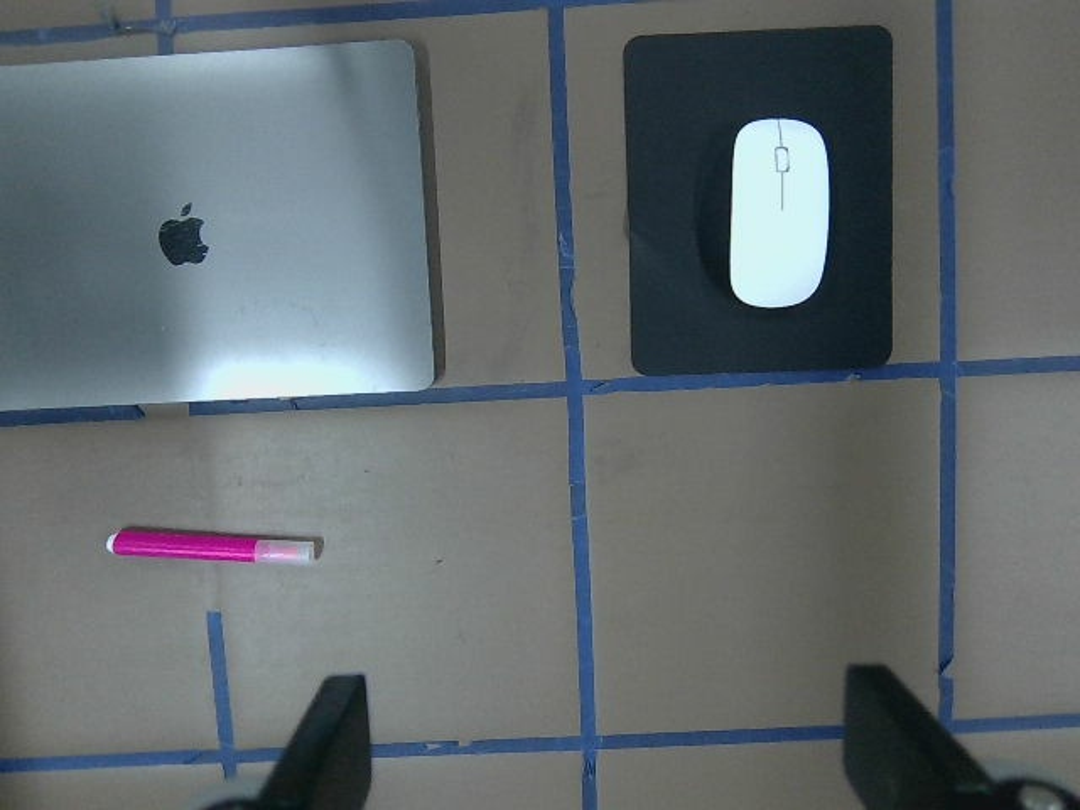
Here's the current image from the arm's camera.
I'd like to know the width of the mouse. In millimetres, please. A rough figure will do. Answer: 58
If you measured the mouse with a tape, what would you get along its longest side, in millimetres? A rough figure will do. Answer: 112
